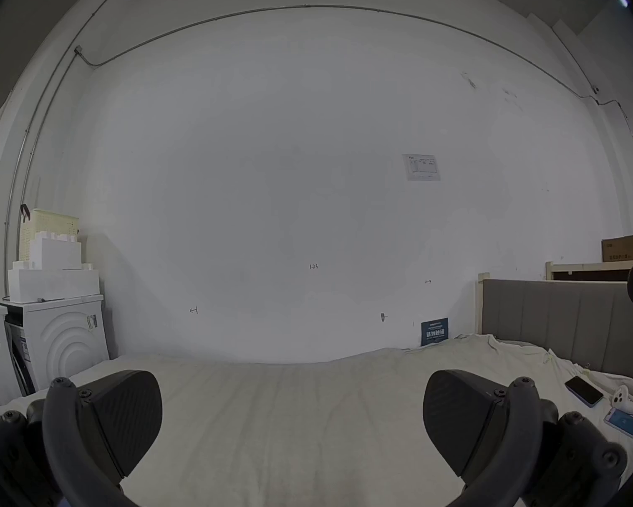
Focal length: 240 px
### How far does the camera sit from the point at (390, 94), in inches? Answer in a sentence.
The point at (390, 94) is at a depth of 49.1 in.

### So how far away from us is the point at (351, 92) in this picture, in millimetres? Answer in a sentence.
The point at (351, 92) appears at a camera distance of 1234 mm.

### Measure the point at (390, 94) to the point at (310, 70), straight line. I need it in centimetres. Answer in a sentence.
distance from the point at (390, 94) to the point at (310, 70) is roughly 53.2 cm

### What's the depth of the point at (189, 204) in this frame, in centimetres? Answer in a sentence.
The z-distance from the camera to the point at (189, 204) is 114.3 cm.

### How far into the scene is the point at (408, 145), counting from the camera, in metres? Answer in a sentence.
The point at (408, 145) is at a depth of 1.229 m.

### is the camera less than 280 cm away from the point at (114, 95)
Yes

